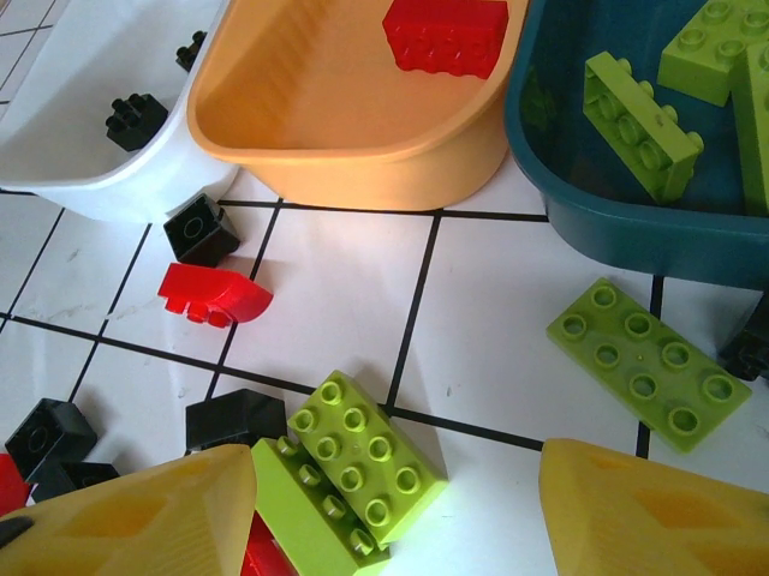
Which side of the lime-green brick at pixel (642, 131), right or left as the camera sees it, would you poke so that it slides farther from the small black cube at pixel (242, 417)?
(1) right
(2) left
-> 2
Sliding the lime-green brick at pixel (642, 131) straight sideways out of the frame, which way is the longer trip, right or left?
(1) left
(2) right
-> 1
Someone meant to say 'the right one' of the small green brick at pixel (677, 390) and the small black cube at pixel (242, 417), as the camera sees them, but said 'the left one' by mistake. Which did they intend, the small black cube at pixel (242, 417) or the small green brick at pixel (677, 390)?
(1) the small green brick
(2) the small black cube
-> 1
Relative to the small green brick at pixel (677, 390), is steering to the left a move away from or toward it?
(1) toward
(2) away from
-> 2
